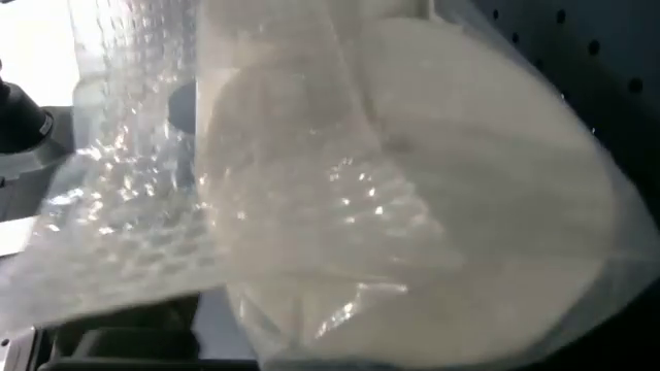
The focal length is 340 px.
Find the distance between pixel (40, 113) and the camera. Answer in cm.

46.1 cm

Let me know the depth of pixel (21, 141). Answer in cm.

43.8 cm

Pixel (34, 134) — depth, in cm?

44.8 cm

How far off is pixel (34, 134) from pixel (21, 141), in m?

0.017 m

